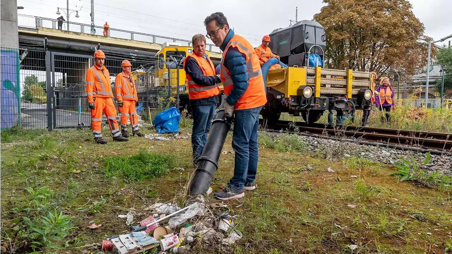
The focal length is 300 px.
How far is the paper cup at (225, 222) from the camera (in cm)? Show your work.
Edge pixels: (225, 213), (225, 233)
True size ≈ 16.3 cm
Size in the image = 233 − 213 = 20 px
Depth = focal length × true size / size in the image = 300 × 16.3 / 20 = 244.5 cm
